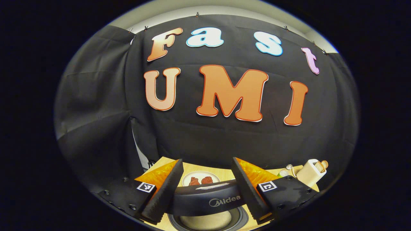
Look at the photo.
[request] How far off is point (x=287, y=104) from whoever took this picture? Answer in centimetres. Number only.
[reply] 45.6
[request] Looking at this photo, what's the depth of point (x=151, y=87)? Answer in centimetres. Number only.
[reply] 64.0
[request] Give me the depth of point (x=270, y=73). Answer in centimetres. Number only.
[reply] 43.7
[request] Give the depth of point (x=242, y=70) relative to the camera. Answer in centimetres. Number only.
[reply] 46.9
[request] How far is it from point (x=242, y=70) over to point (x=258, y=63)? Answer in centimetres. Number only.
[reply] 11.9
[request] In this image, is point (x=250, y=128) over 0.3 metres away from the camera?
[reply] yes
